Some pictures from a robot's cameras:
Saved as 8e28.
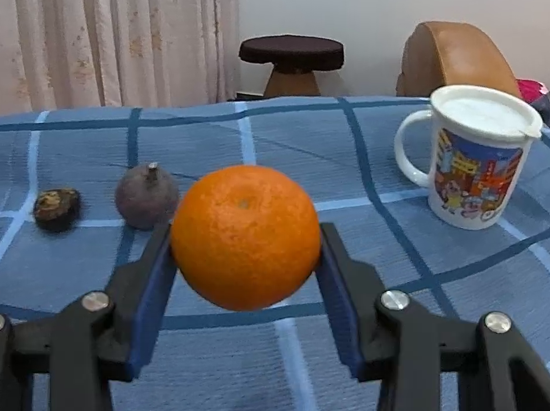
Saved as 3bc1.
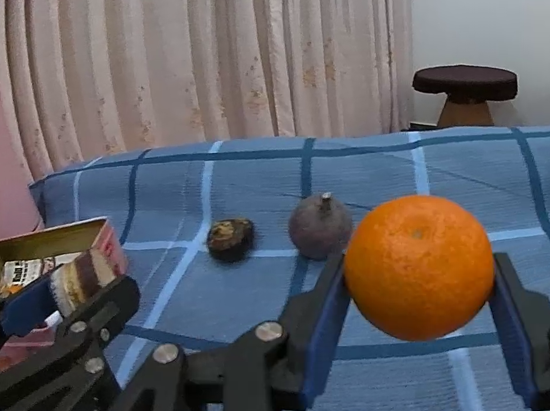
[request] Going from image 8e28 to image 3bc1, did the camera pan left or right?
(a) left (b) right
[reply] (a)
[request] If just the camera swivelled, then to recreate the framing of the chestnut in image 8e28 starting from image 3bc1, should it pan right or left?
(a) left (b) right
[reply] (b)
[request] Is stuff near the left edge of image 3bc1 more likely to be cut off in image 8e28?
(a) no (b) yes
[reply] (b)
